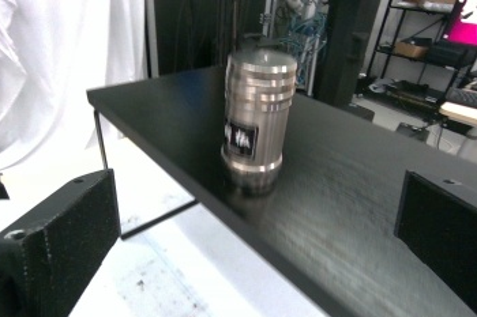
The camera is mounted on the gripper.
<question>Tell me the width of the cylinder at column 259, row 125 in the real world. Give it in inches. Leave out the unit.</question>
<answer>1.4</answer>
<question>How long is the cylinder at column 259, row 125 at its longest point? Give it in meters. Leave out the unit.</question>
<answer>0.091</answer>
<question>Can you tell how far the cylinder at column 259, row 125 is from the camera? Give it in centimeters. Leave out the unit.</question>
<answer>17.2</answer>
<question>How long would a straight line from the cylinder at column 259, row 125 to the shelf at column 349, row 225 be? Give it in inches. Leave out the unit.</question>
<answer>3.1</answer>
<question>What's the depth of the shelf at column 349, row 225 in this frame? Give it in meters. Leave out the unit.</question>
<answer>0.174</answer>
